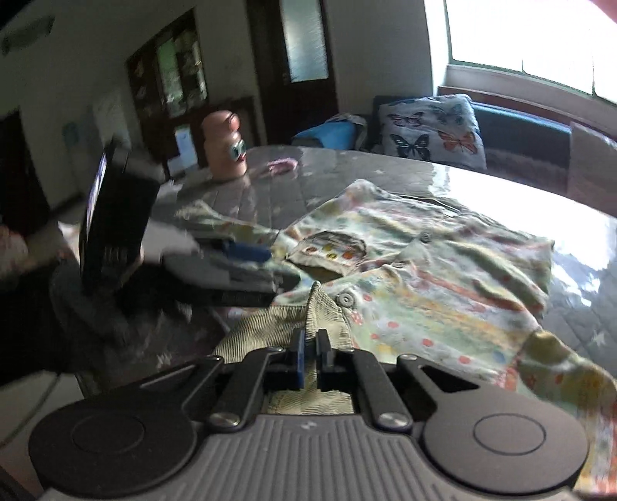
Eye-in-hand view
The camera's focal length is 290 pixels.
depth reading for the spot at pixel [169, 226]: 0.214 m
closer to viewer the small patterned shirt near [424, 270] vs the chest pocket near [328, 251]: the small patterned shirt
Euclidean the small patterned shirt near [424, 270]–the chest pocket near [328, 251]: 0.113 m
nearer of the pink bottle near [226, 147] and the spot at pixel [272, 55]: the pink bottle near [226, 147]
